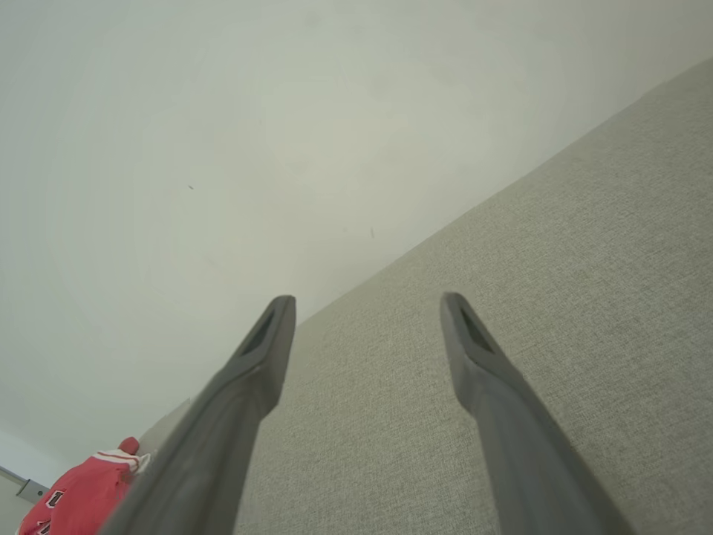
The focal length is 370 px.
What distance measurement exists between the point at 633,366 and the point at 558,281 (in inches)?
3.36

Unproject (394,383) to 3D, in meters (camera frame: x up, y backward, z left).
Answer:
(-0.092, -0.280, -0.031)

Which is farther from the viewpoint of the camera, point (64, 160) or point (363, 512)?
point (64, 160)

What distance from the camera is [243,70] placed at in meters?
0.560

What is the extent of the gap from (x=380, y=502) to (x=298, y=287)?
518 millimetres

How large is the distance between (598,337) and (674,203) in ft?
0.387

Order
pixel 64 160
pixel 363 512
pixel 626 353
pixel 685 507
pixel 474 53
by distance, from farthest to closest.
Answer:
pixel 64 160, pixel 474 53, pixel 363 512, pixel 626 353, pixel 685 507

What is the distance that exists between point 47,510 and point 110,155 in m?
0.528

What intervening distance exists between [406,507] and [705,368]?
6.70 inches

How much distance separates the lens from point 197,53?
557mm

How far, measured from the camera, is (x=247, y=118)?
0.587 metres

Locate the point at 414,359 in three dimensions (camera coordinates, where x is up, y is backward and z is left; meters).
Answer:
(-0.074, -0.286, -0.048)

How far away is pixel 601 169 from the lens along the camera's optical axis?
319mm

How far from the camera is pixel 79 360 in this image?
33.36 inches

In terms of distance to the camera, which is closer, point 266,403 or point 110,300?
point 266,403

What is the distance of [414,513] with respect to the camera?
193mm

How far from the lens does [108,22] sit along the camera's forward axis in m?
0.546

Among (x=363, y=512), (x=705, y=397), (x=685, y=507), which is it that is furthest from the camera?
(x=363, y=512)

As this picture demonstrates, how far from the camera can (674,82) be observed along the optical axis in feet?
1.263

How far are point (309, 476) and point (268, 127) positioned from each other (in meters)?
0.504

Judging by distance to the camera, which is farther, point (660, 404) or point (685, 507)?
point (660, 404)

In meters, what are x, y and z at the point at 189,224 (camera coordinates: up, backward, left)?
(0.076, -0.675, 0.296)

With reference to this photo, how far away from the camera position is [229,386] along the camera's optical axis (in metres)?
0.079
